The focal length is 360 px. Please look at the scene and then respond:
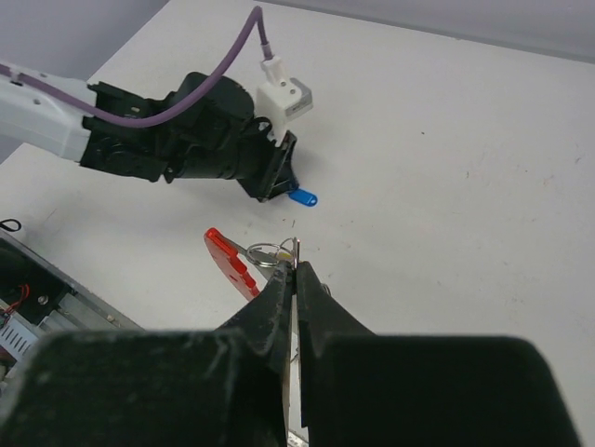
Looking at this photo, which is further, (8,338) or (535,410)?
(8,338)

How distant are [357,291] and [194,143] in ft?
0.889

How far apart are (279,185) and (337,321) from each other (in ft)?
1.458

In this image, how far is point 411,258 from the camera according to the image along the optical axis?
48.3cm

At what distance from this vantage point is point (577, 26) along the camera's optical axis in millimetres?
583

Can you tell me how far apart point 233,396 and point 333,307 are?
0.064 metres

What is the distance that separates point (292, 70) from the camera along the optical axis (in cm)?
69.6

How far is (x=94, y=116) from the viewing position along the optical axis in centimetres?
33.1

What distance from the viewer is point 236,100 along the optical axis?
365 millimetres

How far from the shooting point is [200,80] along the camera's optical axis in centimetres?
34.1

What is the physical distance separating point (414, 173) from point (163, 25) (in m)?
0.699

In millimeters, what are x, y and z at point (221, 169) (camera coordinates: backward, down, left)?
(-420, -66, 90)

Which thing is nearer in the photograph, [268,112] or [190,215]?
[268,112]

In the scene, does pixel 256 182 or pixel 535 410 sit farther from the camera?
pixel 256 182

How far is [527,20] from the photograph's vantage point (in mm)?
611

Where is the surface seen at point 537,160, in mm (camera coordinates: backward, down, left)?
(-520, -95, -347)

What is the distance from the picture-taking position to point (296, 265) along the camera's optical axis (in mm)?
137
